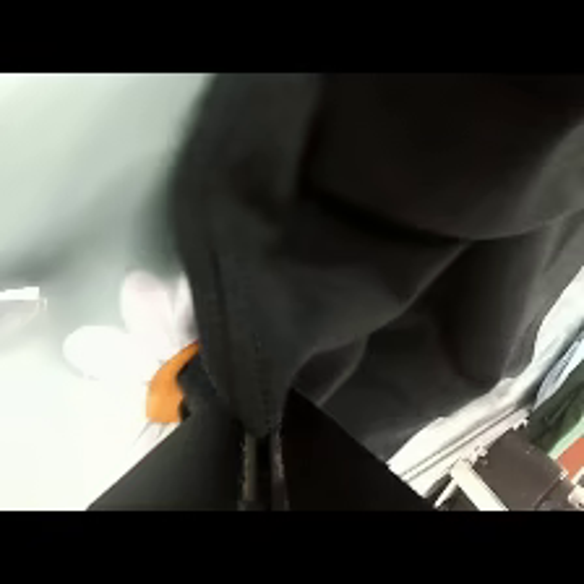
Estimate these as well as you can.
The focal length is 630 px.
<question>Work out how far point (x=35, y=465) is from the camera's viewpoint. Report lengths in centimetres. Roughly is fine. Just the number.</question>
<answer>18</answer>
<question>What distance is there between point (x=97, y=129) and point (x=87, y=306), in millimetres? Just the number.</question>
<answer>49</answer>
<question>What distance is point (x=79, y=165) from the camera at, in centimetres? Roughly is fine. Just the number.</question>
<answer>14</answer>
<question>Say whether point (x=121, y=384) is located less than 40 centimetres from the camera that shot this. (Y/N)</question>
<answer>Y</answer>
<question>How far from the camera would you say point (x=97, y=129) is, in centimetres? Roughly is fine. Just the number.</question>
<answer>13</answer>
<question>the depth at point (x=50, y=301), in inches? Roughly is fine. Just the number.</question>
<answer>6</answer>
